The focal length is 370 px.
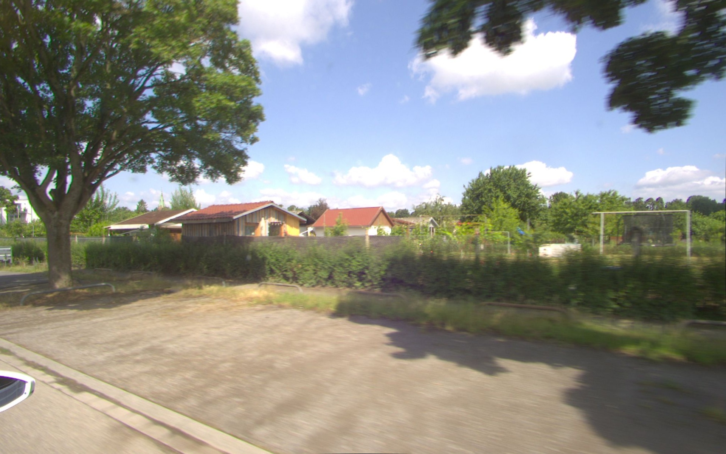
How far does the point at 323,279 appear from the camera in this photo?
1082 cm

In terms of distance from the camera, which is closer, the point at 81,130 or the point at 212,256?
the point at 81,130

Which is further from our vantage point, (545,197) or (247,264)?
(545,197)

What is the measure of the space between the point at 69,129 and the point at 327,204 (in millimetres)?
58896

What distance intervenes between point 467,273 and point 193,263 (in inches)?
413

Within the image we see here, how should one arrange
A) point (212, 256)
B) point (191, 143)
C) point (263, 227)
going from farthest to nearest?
point (263, 227) > point (212, 256) > point (191, 143)

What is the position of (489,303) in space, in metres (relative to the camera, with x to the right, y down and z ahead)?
(2.81, 1.48, 8.26)

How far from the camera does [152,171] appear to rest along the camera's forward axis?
13.0 m

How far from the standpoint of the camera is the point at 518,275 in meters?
7.95

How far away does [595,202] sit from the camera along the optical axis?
32469 millimetres

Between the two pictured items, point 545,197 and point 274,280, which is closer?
point 274,280

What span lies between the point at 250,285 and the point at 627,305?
9619 mm

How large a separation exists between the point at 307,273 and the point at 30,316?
6.18 metres

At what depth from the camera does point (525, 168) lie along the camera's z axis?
44.8 m

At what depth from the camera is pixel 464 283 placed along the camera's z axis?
28.0ft

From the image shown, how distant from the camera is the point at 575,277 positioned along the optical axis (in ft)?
24.6

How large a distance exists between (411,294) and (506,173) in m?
41.1

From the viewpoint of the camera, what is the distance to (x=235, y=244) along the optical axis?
14.0 metres

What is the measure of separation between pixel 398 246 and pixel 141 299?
635 centimetres

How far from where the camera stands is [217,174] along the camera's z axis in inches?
502

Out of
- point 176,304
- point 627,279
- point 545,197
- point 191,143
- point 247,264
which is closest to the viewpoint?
point 627,279

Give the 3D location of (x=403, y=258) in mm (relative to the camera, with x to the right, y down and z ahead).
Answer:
(1017, 603, 9484)

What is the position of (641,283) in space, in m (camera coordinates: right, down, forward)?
(5.16, 0.88, 6.90)
